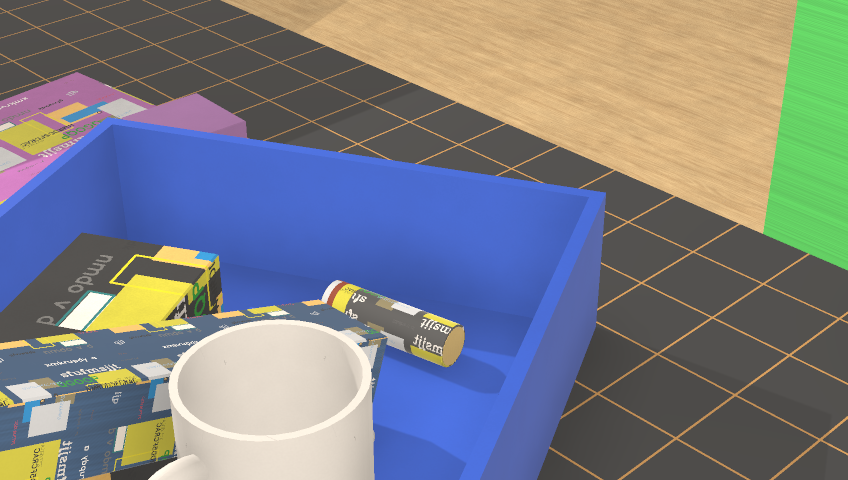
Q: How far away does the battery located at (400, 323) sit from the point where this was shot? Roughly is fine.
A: Depth: 62 cm.
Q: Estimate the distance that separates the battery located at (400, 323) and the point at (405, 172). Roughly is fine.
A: 7 cm or so.
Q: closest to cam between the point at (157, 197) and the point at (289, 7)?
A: The point at (157, 197) is the nearer one.
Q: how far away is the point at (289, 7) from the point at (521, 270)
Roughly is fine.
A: Approximately 248 cm.
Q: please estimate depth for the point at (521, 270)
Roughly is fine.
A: Roughly 65 cm from the viewpoint.
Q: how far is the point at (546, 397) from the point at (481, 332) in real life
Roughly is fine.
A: Around 10 cm.
